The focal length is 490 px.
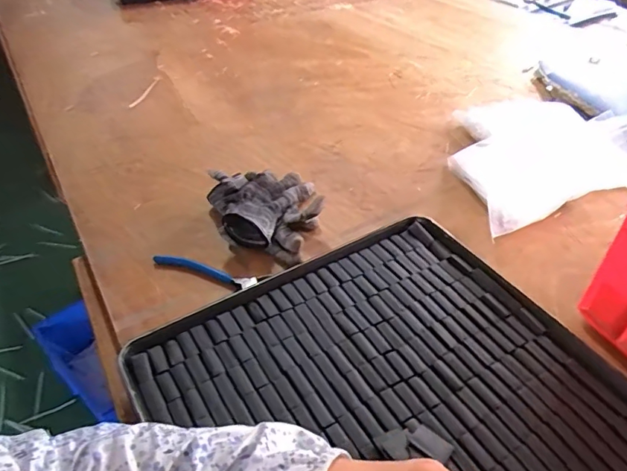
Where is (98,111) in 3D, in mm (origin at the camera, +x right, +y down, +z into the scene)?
(-388, -224, 886)

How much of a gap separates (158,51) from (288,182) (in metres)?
0.577

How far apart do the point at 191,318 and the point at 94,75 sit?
0.736 meters

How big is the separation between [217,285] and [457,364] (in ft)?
0.911

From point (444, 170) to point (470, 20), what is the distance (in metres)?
0.756

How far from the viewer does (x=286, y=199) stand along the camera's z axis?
0.642 metres

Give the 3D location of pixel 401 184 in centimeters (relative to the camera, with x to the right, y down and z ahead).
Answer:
(13.0, -7.5, 72.3)

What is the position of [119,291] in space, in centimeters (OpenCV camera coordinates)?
(-22.0, 6.4, 55.5)

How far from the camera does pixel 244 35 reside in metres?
1.167

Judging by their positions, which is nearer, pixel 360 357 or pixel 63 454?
pixel 63 454

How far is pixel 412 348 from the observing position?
48.7cm

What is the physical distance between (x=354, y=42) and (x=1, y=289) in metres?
1.279

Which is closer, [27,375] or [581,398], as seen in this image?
[581,398]

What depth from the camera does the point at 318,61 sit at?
1.034 metres

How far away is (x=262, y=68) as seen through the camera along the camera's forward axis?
1.003m

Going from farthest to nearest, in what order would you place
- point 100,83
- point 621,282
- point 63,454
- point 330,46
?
point 330,46, point 100,83, point 621,282, point 63,454

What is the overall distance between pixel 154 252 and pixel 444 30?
38.56 inches

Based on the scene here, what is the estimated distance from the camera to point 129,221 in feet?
2.141

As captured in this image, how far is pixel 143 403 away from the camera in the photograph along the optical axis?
44.5 centimetres

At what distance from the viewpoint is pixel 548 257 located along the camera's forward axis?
0.614 meters

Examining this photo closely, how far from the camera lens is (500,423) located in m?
0.429

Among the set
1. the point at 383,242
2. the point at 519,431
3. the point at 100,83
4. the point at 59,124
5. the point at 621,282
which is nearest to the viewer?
the point at 519,431

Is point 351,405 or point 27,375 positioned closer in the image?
point 351,405
